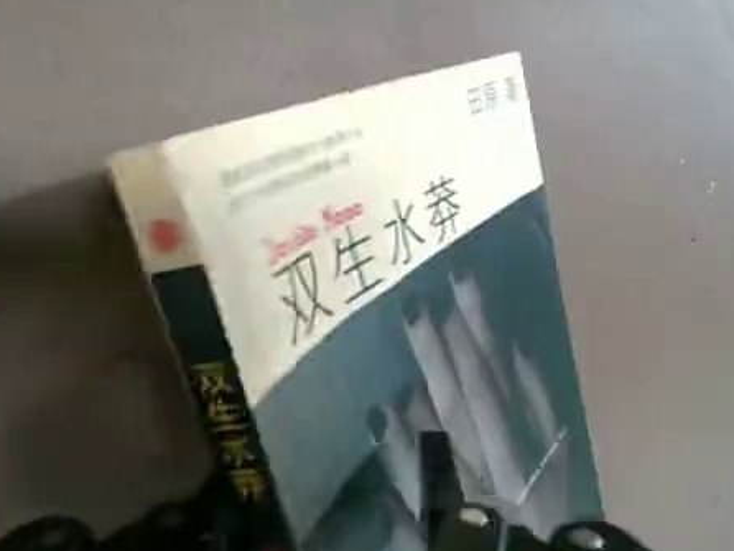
the book at 394,328 z-depth: 156 millimeters
the point at 677,38 z-depth: 340 millimeters
the point at 537,191 z-depth: 227 millimeters
the point at 211,438 z-depth: 114 millimeters
